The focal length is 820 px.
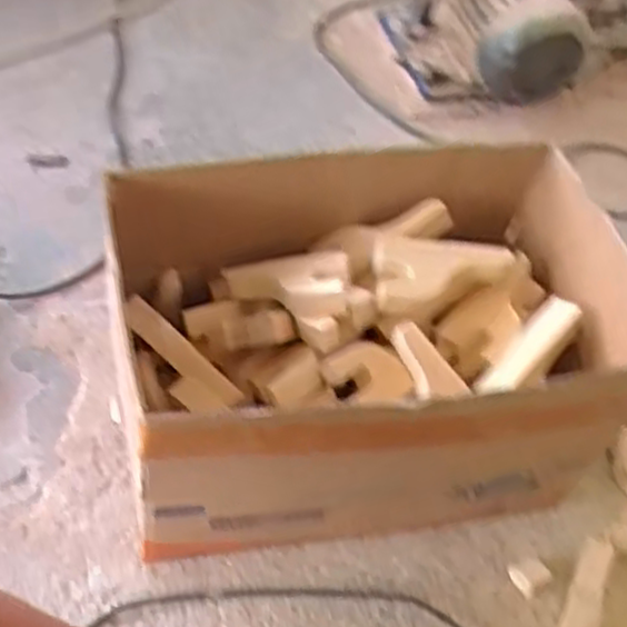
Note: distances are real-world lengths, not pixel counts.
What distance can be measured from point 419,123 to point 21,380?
684 millimetres

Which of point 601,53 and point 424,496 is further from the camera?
point 601,53

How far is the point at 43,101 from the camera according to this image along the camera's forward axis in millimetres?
1176

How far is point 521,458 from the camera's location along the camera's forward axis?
2.346 feet

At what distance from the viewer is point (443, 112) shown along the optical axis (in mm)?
1247

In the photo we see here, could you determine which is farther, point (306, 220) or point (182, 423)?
point (306, 220)

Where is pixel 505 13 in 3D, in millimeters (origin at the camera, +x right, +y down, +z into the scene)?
(234, -373, 1150)

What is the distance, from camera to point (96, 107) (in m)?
1.162

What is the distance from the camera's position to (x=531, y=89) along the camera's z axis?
3.969 feet

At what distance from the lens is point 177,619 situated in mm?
707

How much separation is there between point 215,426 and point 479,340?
0.301 m

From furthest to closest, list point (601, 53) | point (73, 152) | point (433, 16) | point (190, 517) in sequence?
point (601, 53) → point (433, 16) → point (73, 152) → point (190, 517)

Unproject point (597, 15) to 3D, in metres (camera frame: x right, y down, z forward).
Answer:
(0.410, -0.433, 1.364)

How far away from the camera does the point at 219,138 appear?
3.887ft

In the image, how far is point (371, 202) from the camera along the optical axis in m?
0.809

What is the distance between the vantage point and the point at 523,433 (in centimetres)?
67.4

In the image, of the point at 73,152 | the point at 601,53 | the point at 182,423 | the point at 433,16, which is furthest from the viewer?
the point at 601,53

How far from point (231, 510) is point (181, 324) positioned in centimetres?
18.8

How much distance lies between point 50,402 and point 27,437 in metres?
0.066

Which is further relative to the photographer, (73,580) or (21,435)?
(21,435)

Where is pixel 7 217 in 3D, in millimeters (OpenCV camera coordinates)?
(-392, -122, 1021)

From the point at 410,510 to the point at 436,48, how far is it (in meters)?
0.739

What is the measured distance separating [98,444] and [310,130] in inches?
24.31
